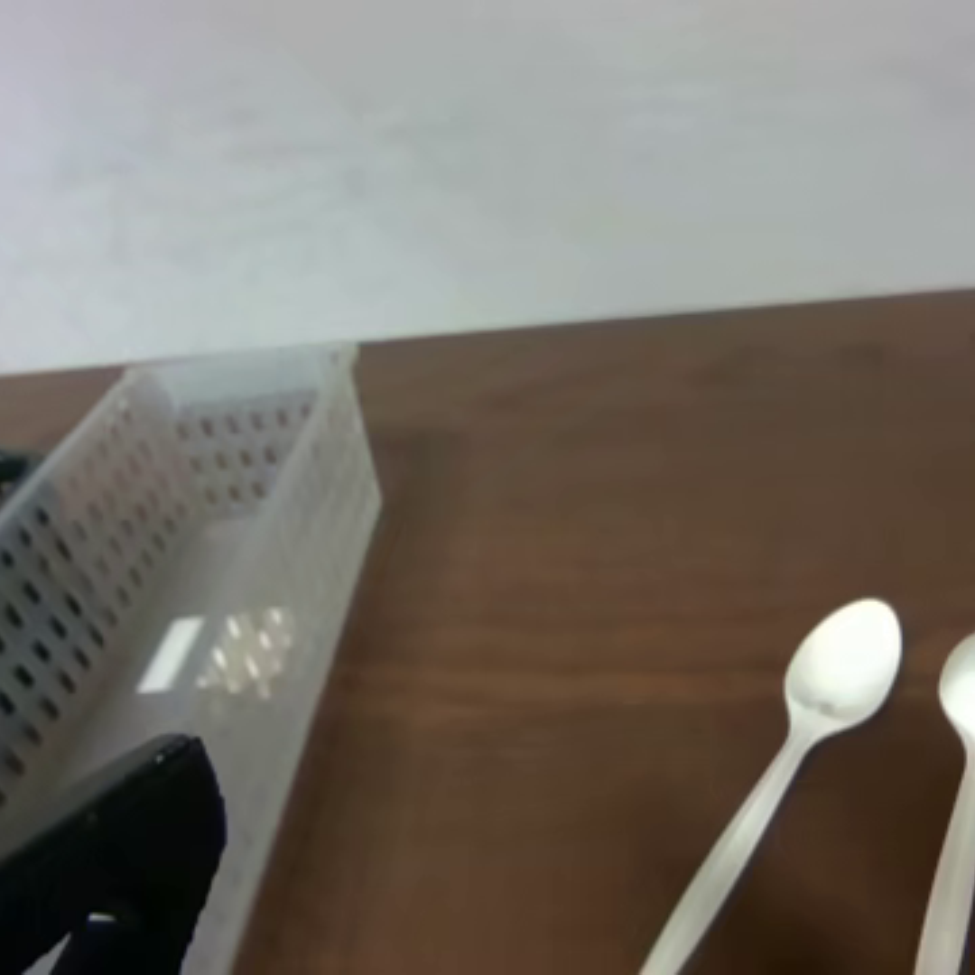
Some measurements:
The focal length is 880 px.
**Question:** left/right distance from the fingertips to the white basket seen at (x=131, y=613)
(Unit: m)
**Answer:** 0.226 to the left

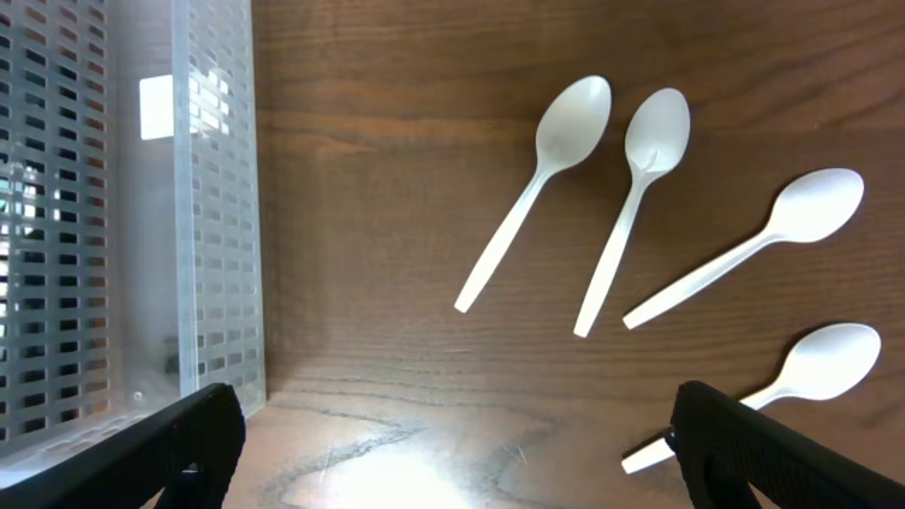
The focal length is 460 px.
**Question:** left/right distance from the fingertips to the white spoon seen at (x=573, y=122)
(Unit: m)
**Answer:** 0.076 to the right

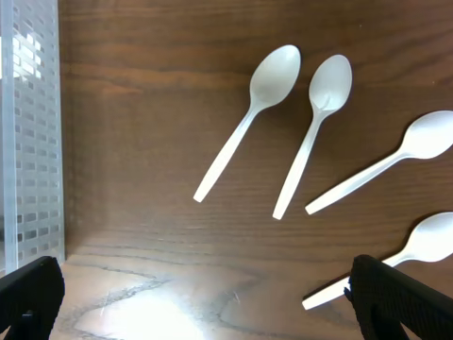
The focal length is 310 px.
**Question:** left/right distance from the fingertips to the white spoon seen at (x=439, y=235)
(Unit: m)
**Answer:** 0.214 to the right

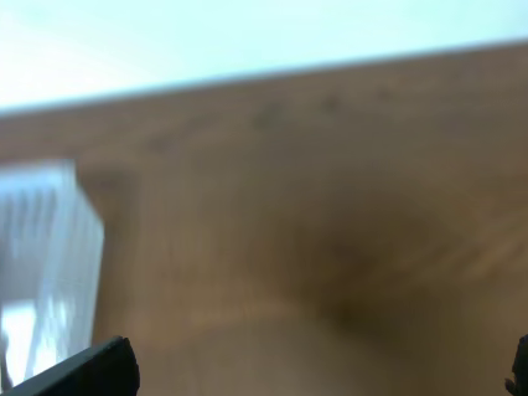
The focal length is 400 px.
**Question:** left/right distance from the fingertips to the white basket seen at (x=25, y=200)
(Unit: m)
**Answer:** 0.275 to the left

